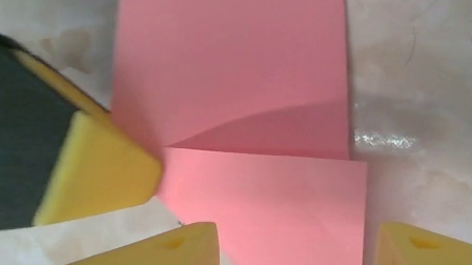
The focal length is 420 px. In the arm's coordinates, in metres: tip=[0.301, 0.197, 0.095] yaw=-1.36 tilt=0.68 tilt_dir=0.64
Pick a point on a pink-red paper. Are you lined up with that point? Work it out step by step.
Pink-red paper: pixel (272, 22)
Going straight down, the gripper lands at: (355, 204)
Gap right in the picture ≈ -0.036 m
Gap up in the picture ≈ 0.078 m
Picture right, in the arm's axes = (cos(yaw), sin(yaw)) = (cos(-1.36), sin(-1.36)) = (0.209, -0.978)
Picture up, in the arm's axes = (-sin(yaw), cos(yaw)) = (0.978, 0.209)
Move = gap right × picture right + gap up × picture up = -0.036 × (0.209, -0.978) + 0.078 × (0.978, 0.209) = (0.069, 0.052) m
Target = tip + move = (0.301, 0.197) + (0.069, 0.052) = (0.370, 0.249) m
Length of the move = √(0.069² + 0.052²) = 0.086 m
Lined up (within 0.02 m)? 0.086 ≥ 0.02, so no
